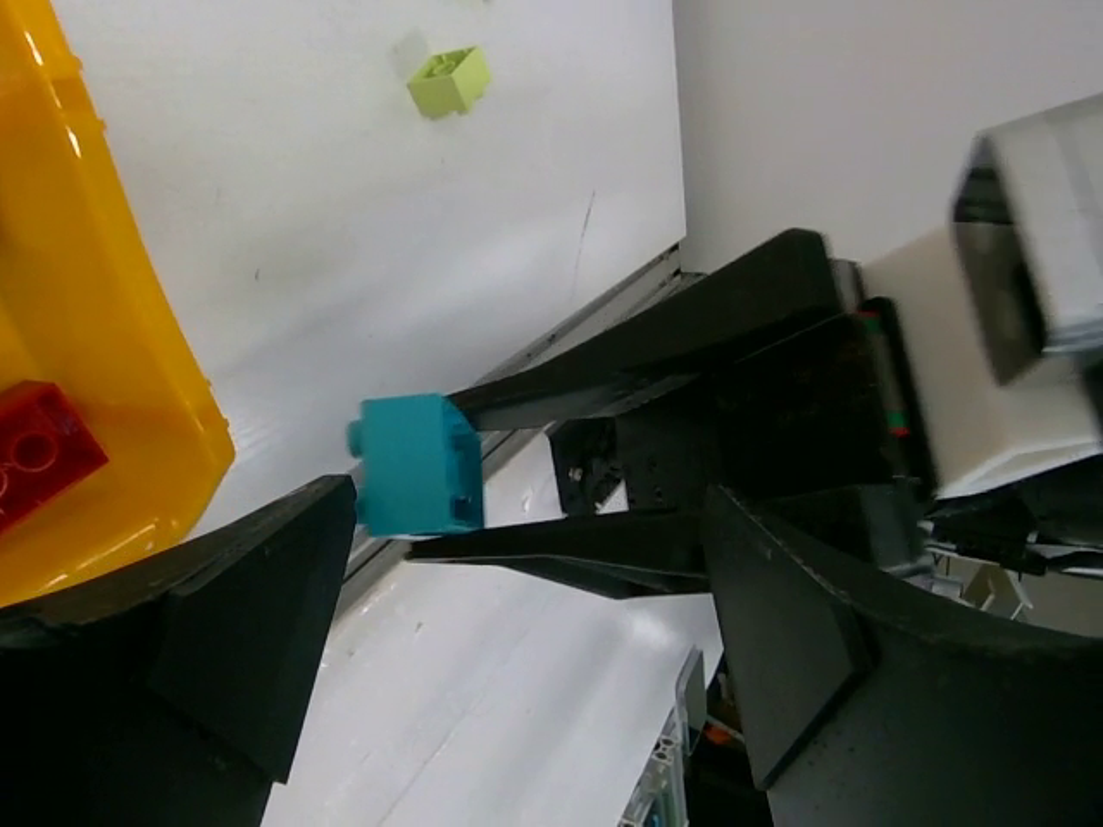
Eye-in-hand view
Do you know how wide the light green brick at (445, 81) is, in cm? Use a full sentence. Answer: Measured across, the light green brick at (445, 81) comes to 4.4 centimetres.
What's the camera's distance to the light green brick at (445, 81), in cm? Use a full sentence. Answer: The distance from the camera to the light green brick at (445, 81) is 35.2 centimetres.
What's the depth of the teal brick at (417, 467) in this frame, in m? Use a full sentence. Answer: The camera sees the teal brick at (417, 467) at a depth of 0.160 metres.
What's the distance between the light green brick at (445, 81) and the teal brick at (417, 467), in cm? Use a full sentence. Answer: Between the light green brick at (445, 81) and the teal brick at (417, 467), the distance is 26.9 centimetres.
